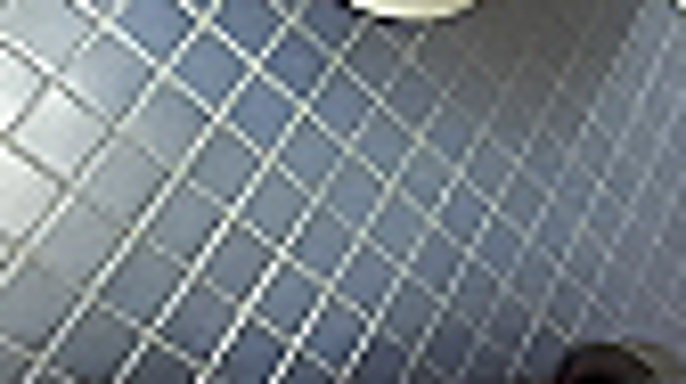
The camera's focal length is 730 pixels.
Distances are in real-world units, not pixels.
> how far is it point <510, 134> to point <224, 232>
Around 307 mm.
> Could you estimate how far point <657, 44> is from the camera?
Around 830 mm.
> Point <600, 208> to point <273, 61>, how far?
Around 391 mm.
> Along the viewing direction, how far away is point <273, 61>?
Around 589 mm.
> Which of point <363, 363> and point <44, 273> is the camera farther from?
Point <363, 363>.
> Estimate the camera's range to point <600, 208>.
Around 764 mm.
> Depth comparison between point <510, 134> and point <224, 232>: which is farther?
Point <510, 134>.
